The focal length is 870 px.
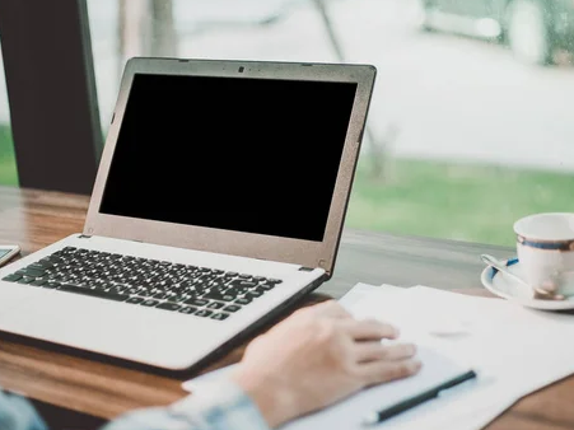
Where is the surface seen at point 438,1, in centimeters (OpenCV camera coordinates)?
(35, -49, 199)

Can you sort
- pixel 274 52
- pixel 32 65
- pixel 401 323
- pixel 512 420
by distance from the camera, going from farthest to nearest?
pixel 274 52 > pixel 32 65 > pixel 401 323 > pixel 512 420

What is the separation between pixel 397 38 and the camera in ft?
7.93

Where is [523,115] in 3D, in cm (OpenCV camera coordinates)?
(57, -24, 208)

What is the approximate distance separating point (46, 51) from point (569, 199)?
4.05 ft

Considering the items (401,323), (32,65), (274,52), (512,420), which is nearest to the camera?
(512,420)

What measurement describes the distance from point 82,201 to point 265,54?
70 cm

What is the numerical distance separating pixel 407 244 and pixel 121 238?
16.8 inches

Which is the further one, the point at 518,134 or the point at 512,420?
the point at 518,134

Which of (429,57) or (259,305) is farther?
(429,57)

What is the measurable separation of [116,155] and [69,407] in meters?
0.54

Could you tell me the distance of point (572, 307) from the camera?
3.22 feet

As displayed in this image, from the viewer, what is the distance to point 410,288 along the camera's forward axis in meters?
1.12

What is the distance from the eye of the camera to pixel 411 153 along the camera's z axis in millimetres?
2602

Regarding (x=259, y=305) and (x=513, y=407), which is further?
(x=259, y=305)

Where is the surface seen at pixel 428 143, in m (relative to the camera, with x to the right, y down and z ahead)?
(0.41, -0.21, 2.50)

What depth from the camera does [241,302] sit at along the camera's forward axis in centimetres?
104

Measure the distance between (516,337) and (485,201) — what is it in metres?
1.79

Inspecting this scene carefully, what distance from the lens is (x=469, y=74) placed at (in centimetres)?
227

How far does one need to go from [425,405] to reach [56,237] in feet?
2.65

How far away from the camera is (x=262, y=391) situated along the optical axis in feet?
2.65

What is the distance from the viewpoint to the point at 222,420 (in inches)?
29.2

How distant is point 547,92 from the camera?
1.92 m
